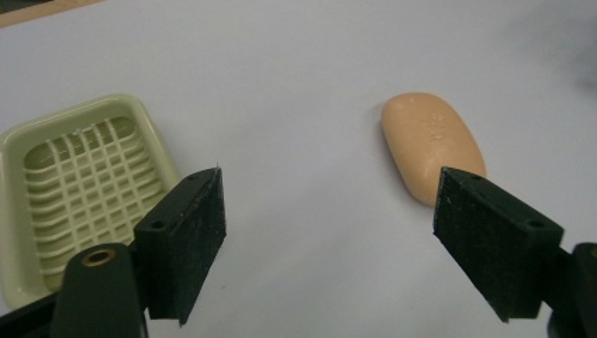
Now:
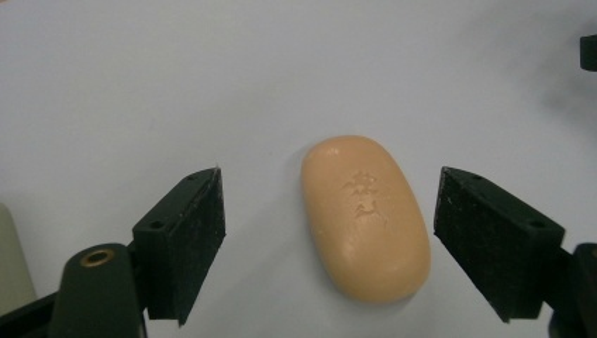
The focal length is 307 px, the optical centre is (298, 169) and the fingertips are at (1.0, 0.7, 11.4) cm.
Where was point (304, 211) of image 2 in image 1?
[382, 147]
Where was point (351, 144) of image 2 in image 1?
[421, 96]
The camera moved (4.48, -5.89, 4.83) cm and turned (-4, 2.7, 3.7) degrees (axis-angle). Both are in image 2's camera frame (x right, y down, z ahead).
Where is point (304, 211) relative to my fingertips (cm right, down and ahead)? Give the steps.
In image 1: (382, 147)
Lens distortion: small
With the camera's turn undone = (382, 147) rotated by (4, -2.7, -3.7) degrees = (365, 121)
Shift in y = 121 - 211 = -90 px
Pixels from centre = 121 - 169 = -48 px
Depth = (focal length * move down - pixels from centre * move ahead) / shift = (307 * (-5.89) - (-48) * 4.83) / (-90) = (-1808.23 - (-231.84)) / (-90) = -1576.39 / (-90) = 17.5 cm
Right of the camera = (x - centre x) * depth / focal length = (304 - 298) * 17.5 / 307 = 0.3 cm
Down from the camera = (y - centre y) * depth / focal length = (211 - 169) * 17.5 / 307 = 2.4 cm
Offset = (right, down, depth) - fingertips = (0.3, 2.4, 17.5) - (1.0, 0.7, 11.4) = (-0.7, 1.7, 6.1) cm
Between the fingers? no
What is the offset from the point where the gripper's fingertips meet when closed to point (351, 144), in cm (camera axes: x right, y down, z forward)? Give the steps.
In image 1: (421, 96)
Lens distortion: small
With the camera's turn undone = (421, 96) rotated by (4, -2.7, -3.7) degrees = (401, 67)
Shift in y = 67 - 144 = -77 px
Pixels from centre = 67 - 169 = -102 px
Depth = (focal length * move down - pixels from centre * move ahead) / shift = (307 * (-5.89) - (-102) * 4.83) / (-77) = (-1808.23 - (-492.66)) / (-77) = -1315.57 / (-77) = 17.1 cm
Right of the camera = (x - centre x) * depth / focal length = (351 - 298) * 17.1 / 307 = 3.0 cm
Down from the camera = (y - centre y) * depth / focal length = (144 - 169) * 17.1 / 307 = -1.4 cm
Offset = (right, down, depth) - fingertips = (3.0, -1.4, 17.1) - (1.0, 0.7, 11.4) = (2.0, -2.1, 5.7) cm
Between the fingers? no
